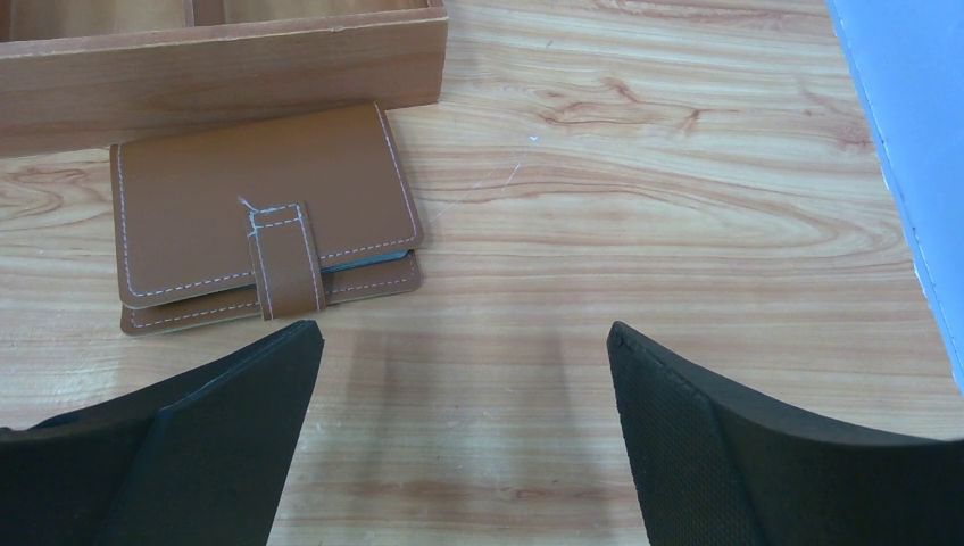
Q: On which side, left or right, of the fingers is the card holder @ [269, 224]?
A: left
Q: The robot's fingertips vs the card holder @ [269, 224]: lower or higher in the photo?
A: lower
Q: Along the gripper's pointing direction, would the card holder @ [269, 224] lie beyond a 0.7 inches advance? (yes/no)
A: yes
